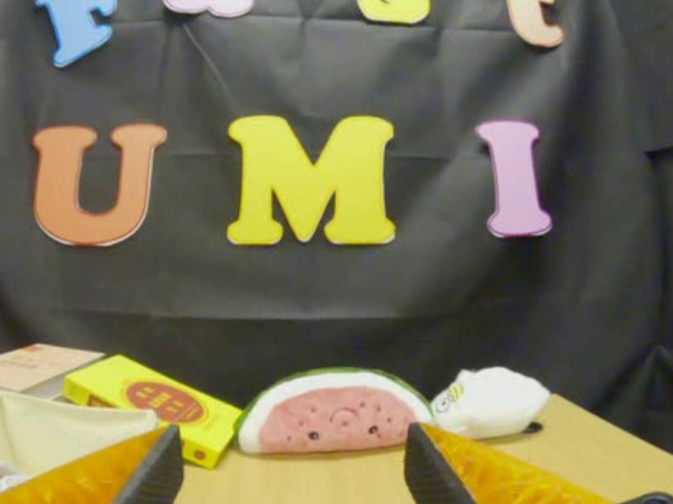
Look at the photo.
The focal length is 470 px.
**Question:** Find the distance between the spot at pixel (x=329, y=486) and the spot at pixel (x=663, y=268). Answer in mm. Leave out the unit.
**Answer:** 1014

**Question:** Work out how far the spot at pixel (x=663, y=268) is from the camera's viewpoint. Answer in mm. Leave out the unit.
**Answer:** 993

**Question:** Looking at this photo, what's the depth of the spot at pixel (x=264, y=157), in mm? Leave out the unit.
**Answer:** 990

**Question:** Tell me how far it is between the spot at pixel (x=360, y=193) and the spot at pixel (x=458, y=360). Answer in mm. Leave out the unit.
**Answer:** 486

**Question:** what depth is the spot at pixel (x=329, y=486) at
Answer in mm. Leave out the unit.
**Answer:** 558

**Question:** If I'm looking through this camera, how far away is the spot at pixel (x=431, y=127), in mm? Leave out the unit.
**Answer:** 1027

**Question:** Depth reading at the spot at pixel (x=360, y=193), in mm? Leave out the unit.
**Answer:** 1003

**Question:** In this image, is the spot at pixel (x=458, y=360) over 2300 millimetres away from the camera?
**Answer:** no

